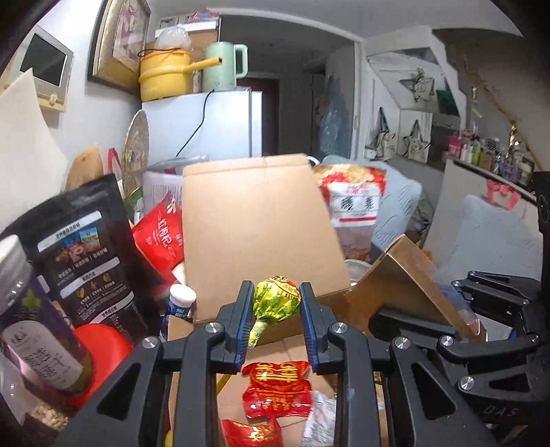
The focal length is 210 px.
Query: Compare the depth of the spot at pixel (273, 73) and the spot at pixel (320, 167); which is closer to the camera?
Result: spot at pixel (320, 167)
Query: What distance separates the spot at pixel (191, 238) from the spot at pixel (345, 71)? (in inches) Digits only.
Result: 85.5
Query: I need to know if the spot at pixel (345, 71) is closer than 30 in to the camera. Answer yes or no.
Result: No.
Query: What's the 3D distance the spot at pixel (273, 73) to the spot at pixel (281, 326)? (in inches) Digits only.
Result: 152.7
